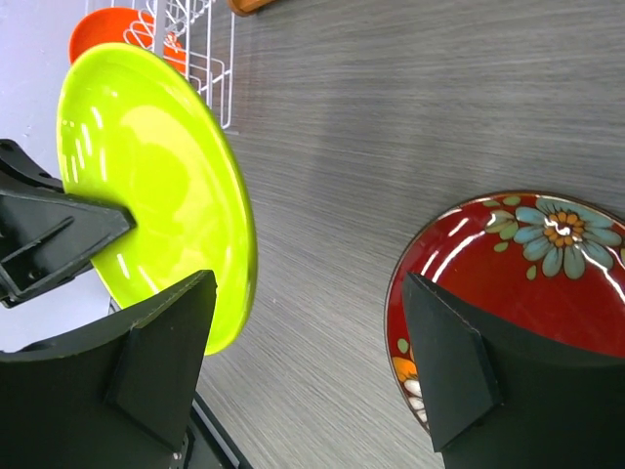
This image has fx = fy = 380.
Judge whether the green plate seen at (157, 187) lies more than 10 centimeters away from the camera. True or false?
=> True
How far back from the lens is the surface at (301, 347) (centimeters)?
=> 34.8 centimeters from the camera.
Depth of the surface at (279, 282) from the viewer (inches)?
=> It's 14.8 inches away.
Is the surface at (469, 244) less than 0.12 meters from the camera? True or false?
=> False
